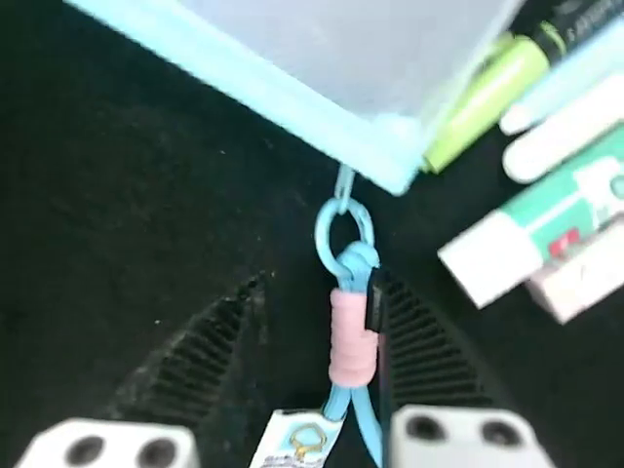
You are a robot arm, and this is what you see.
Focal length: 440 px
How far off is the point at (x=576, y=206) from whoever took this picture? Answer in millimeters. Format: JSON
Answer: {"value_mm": 126}
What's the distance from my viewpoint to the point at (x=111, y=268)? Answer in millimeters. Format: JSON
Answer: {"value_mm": 140}
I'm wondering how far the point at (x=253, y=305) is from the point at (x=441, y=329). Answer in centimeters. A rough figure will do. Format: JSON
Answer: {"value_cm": 5}
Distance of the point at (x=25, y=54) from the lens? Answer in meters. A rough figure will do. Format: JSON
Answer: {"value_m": 0.12}
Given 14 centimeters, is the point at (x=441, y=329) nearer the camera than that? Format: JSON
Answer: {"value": true}
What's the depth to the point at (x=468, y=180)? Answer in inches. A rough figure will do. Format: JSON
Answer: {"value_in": 5}
